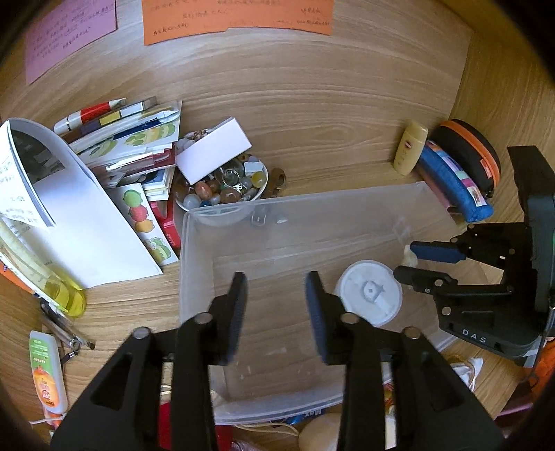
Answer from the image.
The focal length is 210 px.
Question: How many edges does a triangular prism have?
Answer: A triangular prism has nine edges.

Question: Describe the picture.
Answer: A gripper reaches over a clear plastic bin on a cluttered wooden surface, with books, pens, a bowl of small items and a second black gripper around it.

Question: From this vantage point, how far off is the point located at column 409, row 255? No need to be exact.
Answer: About 170 mm.

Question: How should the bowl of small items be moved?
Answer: Keep it level and move it slowly so nothing spills out.

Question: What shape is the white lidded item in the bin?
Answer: It is round, like a short disc.

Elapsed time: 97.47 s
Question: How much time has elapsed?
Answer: 97.47 seconds

